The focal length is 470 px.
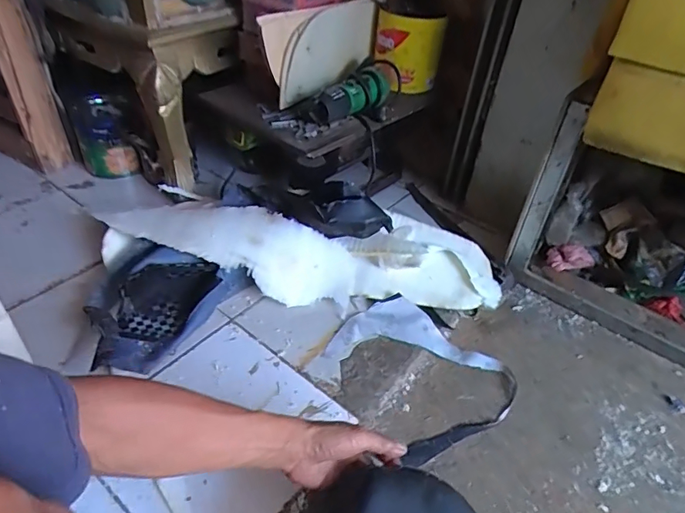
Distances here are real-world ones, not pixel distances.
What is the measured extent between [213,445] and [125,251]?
51.2 centimetres

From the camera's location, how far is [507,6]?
929 mm

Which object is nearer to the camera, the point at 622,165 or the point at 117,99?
the point at 622,165

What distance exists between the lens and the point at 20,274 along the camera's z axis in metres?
0.861

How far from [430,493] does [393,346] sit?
31.8cm

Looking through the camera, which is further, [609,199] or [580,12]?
[609,199]

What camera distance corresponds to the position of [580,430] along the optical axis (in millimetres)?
738

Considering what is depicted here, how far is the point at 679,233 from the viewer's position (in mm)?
875

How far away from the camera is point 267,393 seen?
28.64 inches

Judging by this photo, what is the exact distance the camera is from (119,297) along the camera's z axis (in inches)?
30.00

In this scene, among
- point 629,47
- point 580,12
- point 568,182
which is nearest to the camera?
point 629,47

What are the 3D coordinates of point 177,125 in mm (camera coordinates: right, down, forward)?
(-325, -260, 928)

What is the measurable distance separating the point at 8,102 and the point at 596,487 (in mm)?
1232

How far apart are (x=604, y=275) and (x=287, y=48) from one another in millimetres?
797

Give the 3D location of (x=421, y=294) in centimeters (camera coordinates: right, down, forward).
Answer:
(15.1, 7.3, 90.0)

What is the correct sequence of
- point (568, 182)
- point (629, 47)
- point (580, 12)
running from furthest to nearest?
point (568, 182), point (580, 12), point (629, 47)

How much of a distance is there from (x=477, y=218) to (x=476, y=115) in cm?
25.2

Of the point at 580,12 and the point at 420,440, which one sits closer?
the point at 420,440

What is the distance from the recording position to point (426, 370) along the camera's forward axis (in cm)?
81.0

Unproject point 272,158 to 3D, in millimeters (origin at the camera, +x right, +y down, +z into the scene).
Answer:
(-156, -220, 1052)

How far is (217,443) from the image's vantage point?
17.98 inches

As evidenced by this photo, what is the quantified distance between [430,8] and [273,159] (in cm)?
55.9

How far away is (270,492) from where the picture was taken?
621 millimetres
